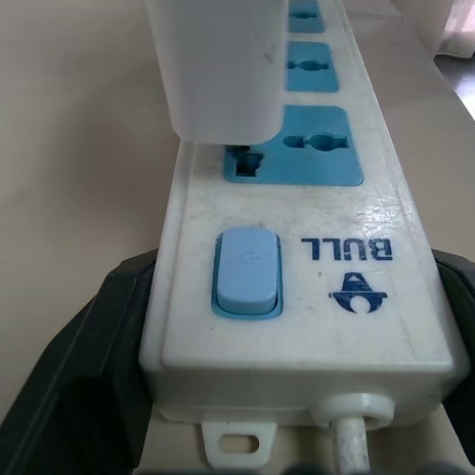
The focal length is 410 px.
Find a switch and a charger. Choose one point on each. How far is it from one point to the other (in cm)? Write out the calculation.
Switch: pixel (247, 272), depth ≈ 7.6 cm
Charger: pixel (217, 59), depth ≈ 6.8 cm
Difference across the image ≈ 3.7 cm
Depth difference = 7.6 - 6.8 = 0.8 cm
Straight-line distance = sqrt(difference across the image^2 + depth difference^2) = sqrt(3.7^2 + 0.8^2) = 3.8 cm
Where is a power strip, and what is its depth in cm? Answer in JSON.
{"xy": [328, 250], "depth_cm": 8.3}
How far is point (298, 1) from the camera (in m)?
0.169
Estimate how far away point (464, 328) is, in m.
0.072
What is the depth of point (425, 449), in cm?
8.4
